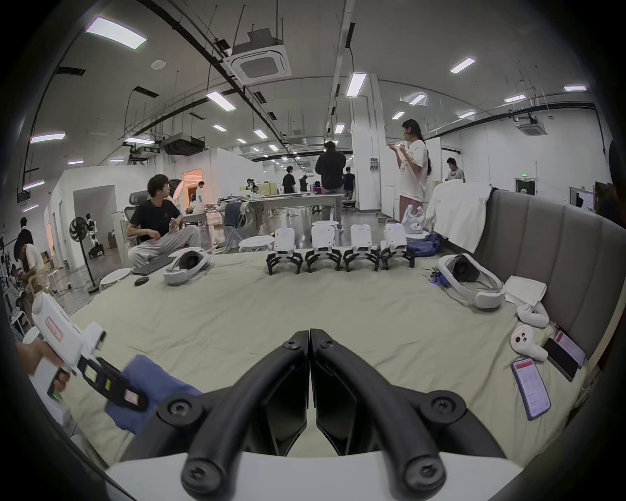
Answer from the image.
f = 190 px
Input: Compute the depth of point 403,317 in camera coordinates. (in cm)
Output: 44.6
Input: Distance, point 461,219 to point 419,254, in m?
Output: 0.279
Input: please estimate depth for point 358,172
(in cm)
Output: 555.1
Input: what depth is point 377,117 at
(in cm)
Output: 489.4
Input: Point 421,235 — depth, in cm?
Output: 134.9
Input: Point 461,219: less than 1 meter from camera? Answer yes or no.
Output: yes
